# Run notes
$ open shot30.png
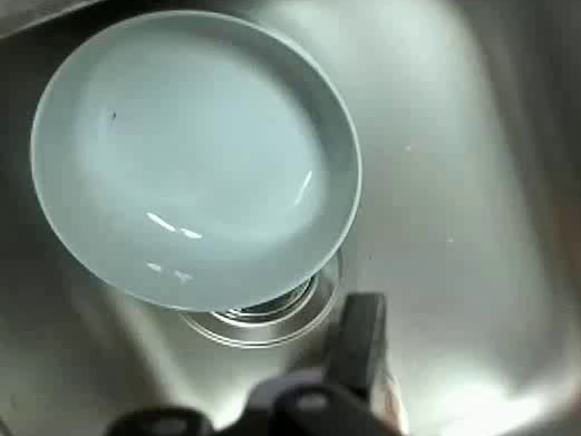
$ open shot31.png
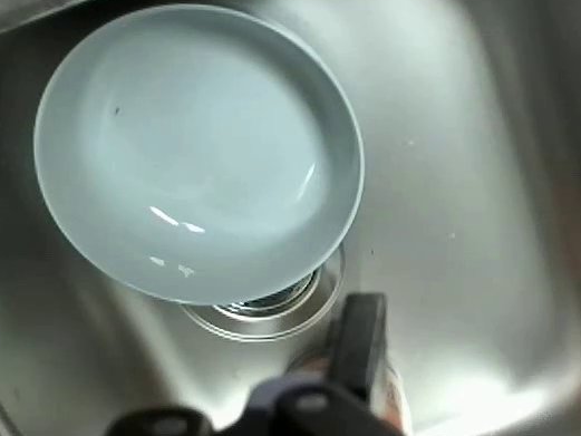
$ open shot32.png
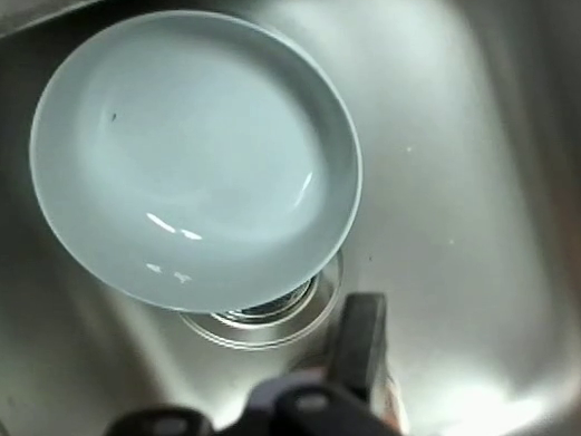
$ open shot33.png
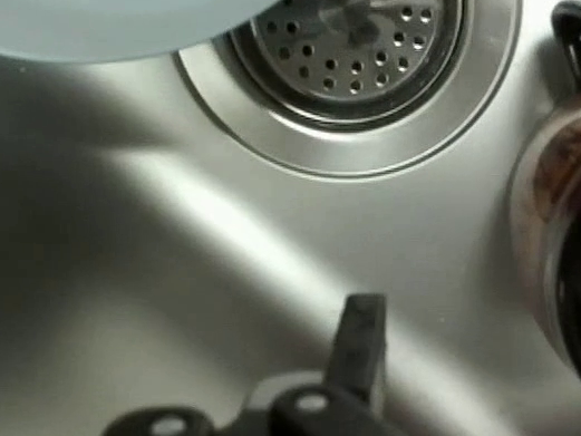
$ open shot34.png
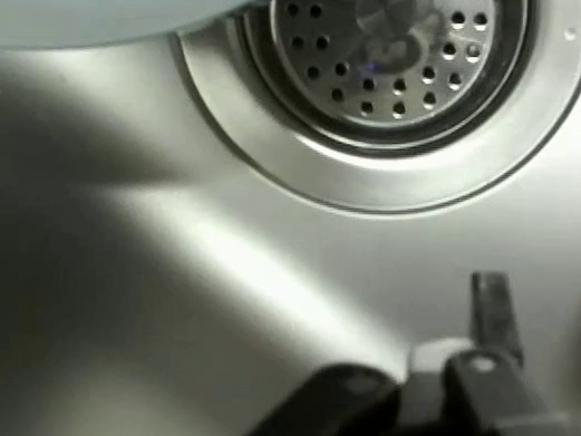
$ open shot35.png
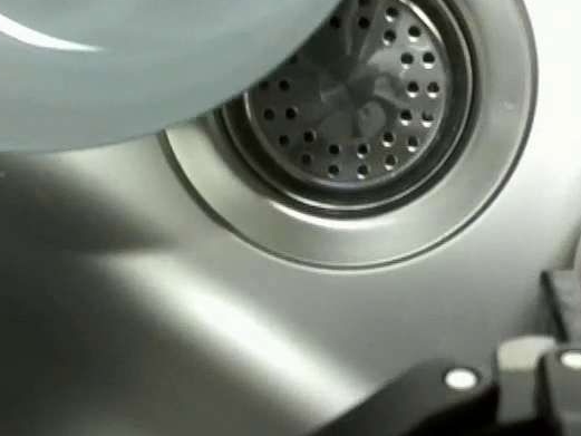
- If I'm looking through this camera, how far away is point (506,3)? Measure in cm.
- About 25.2 centimetres.
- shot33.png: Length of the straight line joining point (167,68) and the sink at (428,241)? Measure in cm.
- About 10.9 centimetres.
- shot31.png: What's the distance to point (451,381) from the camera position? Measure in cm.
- About 59.4 centimetres.
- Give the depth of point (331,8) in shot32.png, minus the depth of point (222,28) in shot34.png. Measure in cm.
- 26.9 centimetres.
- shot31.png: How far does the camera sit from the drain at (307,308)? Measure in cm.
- About 57.7 centimetres.
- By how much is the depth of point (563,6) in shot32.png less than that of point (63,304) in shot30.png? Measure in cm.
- 13.4 centimetres.
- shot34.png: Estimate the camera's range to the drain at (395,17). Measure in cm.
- About 23.4 centimetres.
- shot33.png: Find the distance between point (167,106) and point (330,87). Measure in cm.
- About 5.7 centimetres.
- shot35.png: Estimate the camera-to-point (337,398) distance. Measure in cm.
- About 26.9 centimetres.
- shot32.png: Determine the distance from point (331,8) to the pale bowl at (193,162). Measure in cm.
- About 13.2 centimetres.
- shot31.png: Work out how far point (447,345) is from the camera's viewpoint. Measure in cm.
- About 58.4 centimetres.
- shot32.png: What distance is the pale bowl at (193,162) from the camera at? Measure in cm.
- About 54.6 centimetres.
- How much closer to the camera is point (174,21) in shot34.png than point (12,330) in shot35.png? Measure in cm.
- 9.5 centimetres.
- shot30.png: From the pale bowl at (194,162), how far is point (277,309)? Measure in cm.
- About 11.5 centimetres.
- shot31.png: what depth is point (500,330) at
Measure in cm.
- About 58.0 centimetres.
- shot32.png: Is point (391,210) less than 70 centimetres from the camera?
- Yes.
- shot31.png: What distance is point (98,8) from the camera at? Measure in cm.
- About 51.5 centimetres.
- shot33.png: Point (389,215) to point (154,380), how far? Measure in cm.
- About 10.9 centimetres.
